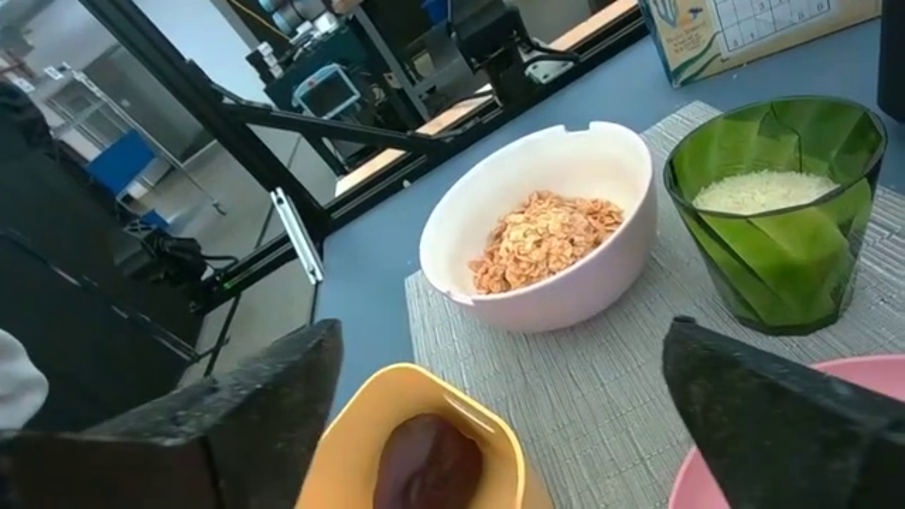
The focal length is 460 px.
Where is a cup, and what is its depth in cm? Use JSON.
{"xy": [775, 212], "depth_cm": 19.6}
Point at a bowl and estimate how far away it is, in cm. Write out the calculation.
Pixel: (545, 233)
Edges: (420, 243), (656, 216)
Apparent size = √((656 − 420)² + (243 − 216)²) = 238 px
True size ≈ 17.3 cm
Distance from the camera = focal length × true size ÷ apparent size = 460 × 17.3 ÷ 238 = 33.4 cm
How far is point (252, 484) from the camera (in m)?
0.069
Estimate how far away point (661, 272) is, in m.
0.337
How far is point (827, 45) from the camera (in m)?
0.406
